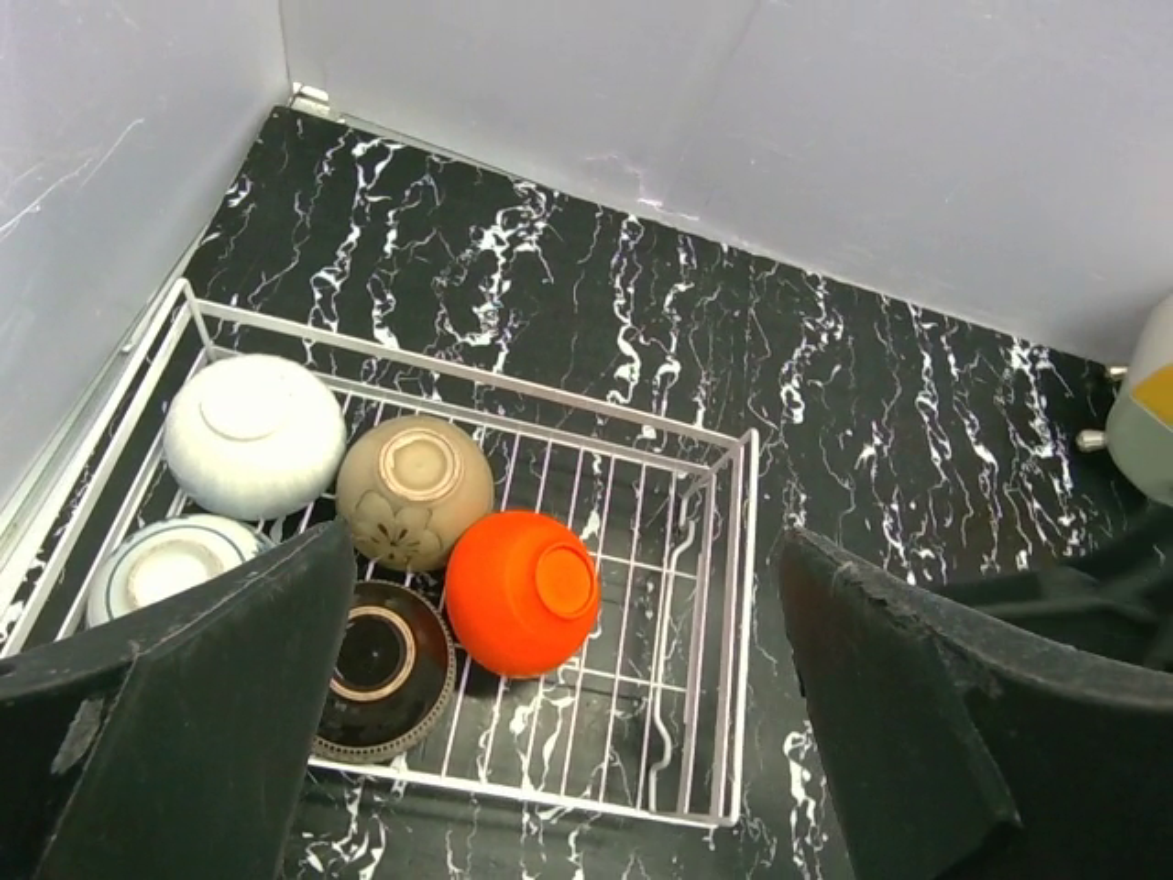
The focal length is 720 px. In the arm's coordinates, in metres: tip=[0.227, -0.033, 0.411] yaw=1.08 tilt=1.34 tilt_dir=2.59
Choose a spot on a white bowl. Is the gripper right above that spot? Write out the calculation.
White bowl: pixel (253, 435)
Where the gripper would land: (434, 708)
Error right in the picture ~ -0.127 m
Error up in the picture ~ 0.153 m
Picture right, in the arm's axes = (cos(yaw), sin(yaw)) = (cos(1.08), sin(1.08)) = (0.471, 0.882)
Picture up, in the arm's axes = (-sin(yaw), cos(yaw)) = (-0.882, 0.471)
Move = error right * picture right + error up * picture up = -0.127 * (0.471, 0.882) + 0.153 * (-0.882, 0.471) = (-0.195, -0.040) m
New position = tip + move = (0.227, -0.033) + (-0.195, -0.040) = (0.032, -0.073) m
Length of the move = sqrt((-0.195)**2 + (-0.040)**2) = 0.199 m
Lined up (within 0.02 m)? 0.199 >= 0.02, so no
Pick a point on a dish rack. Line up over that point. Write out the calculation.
Dish rack: pixel (629, 732)
Where the gripper would land: (434, 708)
Error right in the picture ~ 0.149 m
Error up in the picture ~ -0.002 m
Picture right, in the arm's axes = (cos(yaw), sin(yaw)) = (cos(1.08), sin(1.08)) = (0.471, 0.882)
Picture up, in the arm's axes = (-sin(yaw), cos(yaw)) = (-0.882, 0.471)
Move = error right * picture right + error up * picture up = 0.149 * (0.471, 0.882) + (-0.002) * (-0.882, 0.471) = (0.072, 0.130) m
New position = tip + move = (0.227, -0.033) + (0.072, 0.130) = (0.299, 0.097) m
Length of the move = sqrt(0.072**2 + 0.130**2) = 0.149 m
Lined up before moving (within 0.02 m)? 0.149 >= 0.02, so no
